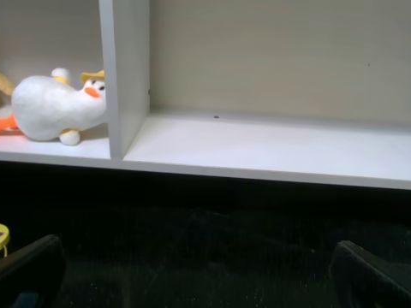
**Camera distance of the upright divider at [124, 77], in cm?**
Approximately 30.4cm.

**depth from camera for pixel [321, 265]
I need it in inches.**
Approximately 11.9in.

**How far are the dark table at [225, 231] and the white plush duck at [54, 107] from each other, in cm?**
Approximately 24.2cm.

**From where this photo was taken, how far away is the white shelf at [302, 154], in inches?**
Approximately 14.2in.

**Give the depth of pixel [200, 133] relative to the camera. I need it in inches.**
Approximately 15.5in.

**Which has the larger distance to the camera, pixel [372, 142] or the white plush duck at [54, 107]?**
Pixel [372, 142].

